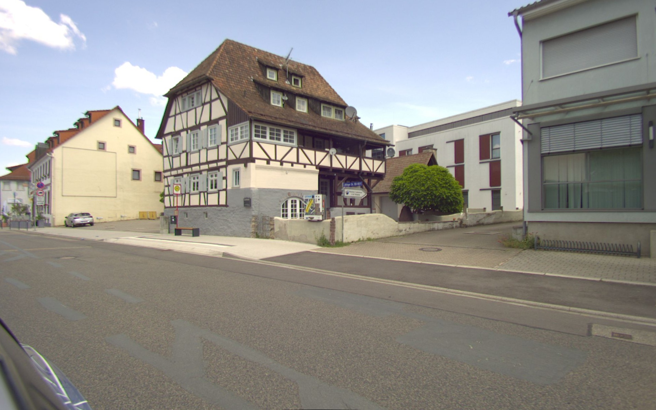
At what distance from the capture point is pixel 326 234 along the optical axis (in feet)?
45.5

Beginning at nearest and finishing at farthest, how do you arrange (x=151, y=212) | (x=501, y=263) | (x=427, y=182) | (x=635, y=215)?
(x=501, y=263), (x=635, y=215), (x=427, y=182), (x=151, y=212)

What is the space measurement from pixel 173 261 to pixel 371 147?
17393mm

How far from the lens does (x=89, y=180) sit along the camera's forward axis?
127ft

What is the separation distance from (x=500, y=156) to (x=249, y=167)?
95.8 feet

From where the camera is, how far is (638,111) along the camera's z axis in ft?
32.2

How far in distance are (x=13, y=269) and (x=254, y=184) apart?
10.0 metres

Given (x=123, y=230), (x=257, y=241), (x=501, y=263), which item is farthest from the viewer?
(x=123, y=230)

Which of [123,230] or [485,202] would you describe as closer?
[123,230]

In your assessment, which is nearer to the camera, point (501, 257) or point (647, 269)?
point (647, 269)

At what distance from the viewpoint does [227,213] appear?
18.6 meters

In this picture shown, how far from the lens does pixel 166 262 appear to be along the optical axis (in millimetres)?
10828

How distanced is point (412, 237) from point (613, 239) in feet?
23.3

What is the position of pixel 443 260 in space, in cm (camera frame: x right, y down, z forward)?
(353, 160, 1000)

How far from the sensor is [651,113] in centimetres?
968

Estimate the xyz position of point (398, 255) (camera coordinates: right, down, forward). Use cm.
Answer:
(246, 164, 1102)

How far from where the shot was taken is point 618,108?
10.1m

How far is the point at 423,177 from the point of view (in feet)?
69.0

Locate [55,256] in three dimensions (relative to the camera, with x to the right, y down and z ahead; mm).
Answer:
(-9505, 1801, 12098)

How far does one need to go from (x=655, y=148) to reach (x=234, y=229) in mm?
16652

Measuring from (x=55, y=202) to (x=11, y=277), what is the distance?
35864 millimetres

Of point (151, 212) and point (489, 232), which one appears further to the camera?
point (151, 212)

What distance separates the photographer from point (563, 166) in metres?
11.5
